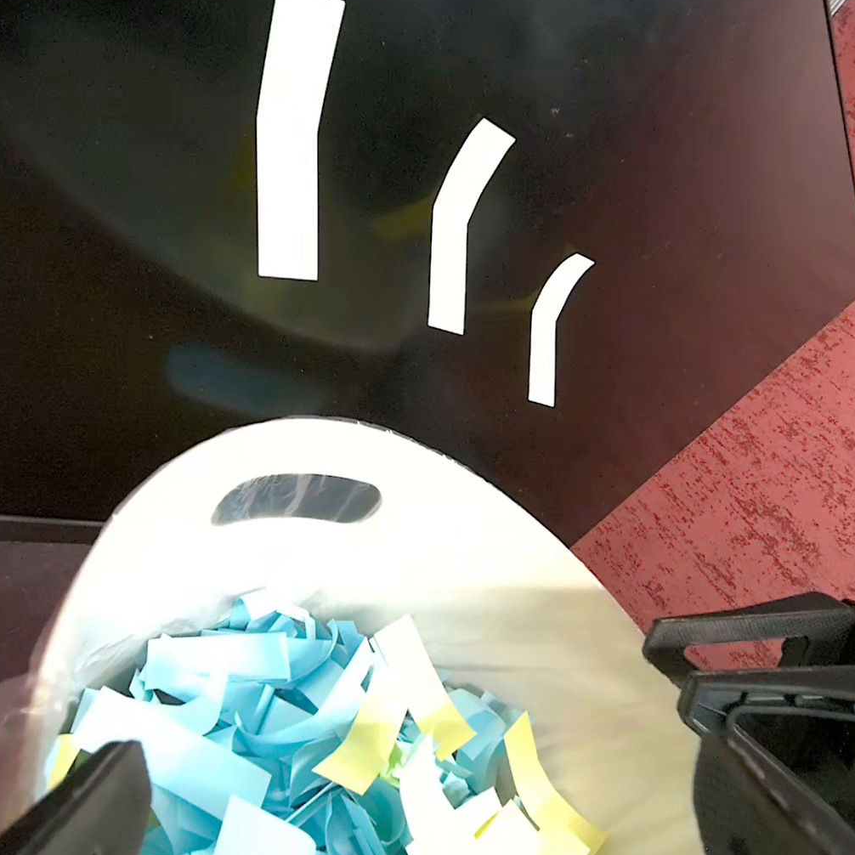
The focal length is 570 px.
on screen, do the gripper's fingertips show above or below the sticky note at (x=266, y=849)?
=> Above
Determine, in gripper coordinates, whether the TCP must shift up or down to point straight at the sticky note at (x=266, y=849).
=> Down
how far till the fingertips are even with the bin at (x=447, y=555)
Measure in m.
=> 0.183 m
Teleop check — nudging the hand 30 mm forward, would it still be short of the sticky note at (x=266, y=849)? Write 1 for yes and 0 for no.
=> 1
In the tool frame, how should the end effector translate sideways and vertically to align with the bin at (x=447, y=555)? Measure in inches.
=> Right 0.5 in, then down 3.9 in
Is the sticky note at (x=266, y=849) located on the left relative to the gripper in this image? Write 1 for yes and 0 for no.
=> 1
